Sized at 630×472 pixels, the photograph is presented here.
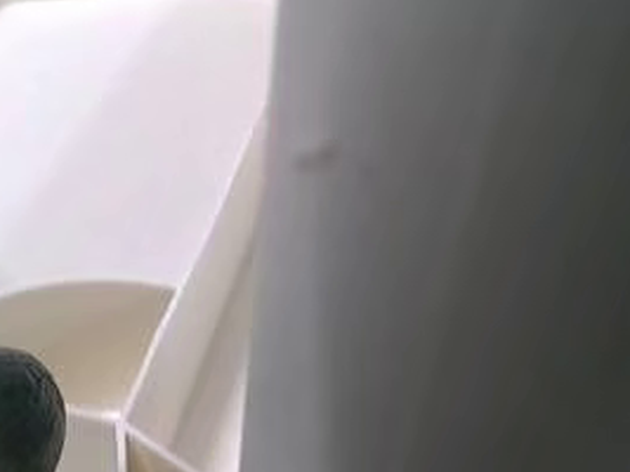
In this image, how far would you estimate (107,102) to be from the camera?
0.26m

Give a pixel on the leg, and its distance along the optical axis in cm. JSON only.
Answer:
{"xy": [628, 291], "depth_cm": 6.4}

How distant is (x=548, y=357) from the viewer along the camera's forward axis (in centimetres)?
6.7

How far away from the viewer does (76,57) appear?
277mm

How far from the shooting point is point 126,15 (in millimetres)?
300
